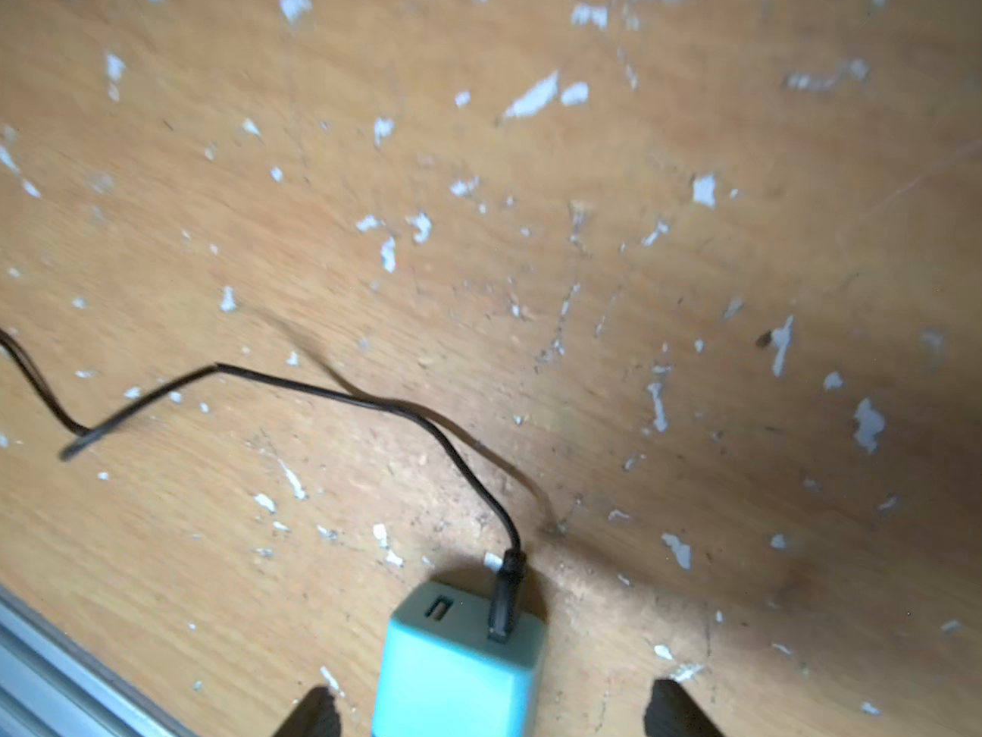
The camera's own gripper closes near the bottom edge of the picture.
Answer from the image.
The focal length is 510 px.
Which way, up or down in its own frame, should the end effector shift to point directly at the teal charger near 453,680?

down

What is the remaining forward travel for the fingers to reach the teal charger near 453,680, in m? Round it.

0.02

